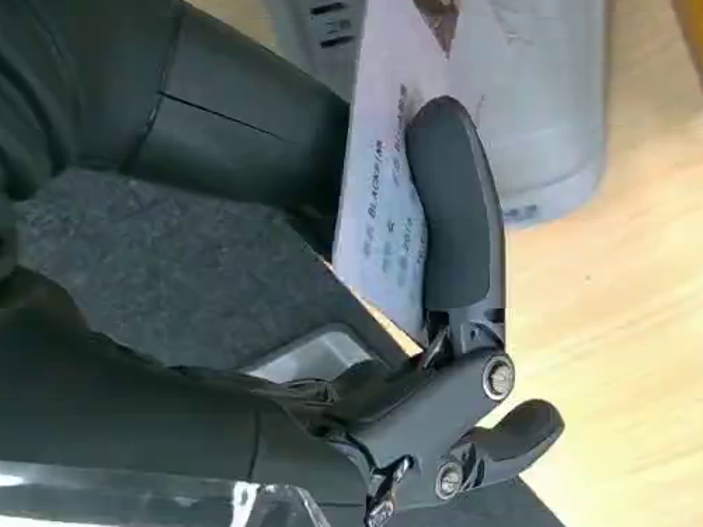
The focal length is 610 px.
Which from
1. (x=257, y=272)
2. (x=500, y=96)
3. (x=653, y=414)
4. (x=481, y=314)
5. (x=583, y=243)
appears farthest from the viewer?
(x=257, y=272)

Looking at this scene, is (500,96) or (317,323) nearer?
(500,96)

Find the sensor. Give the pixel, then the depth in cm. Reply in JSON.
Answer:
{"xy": [545, 53], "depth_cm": 15.5}

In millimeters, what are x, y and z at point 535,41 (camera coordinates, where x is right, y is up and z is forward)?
(48, 58, 153)

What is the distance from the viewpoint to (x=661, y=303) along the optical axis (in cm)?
25.5

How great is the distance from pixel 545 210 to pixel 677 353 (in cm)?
14.6

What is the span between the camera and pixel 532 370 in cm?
27.9

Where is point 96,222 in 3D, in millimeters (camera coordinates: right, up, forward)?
(-435, 72, 1121)

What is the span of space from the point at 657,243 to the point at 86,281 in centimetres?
115.8

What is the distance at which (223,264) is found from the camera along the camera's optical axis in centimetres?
118.9

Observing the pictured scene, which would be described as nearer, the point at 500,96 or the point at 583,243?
the point at 500,96

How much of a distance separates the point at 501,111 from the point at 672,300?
147 millimetres

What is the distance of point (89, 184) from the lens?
107.1cm

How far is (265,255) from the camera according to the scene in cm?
117.6

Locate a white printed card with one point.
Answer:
(393, 138)

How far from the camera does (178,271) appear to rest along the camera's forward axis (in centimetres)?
119.9

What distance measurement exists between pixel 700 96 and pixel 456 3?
10.3cm

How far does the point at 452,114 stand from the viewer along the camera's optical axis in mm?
117

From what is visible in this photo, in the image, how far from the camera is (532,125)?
0.557ft
